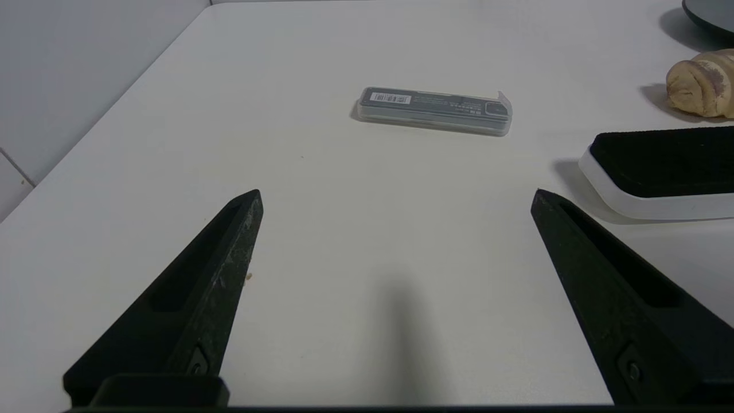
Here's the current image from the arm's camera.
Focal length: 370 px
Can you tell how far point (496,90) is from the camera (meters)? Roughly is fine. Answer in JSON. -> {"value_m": 0.35}
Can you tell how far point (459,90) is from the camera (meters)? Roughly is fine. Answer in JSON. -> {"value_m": 0.35}
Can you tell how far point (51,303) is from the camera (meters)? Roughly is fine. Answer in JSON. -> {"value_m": 0.21}
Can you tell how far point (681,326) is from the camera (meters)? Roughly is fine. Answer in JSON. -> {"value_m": 0.07}
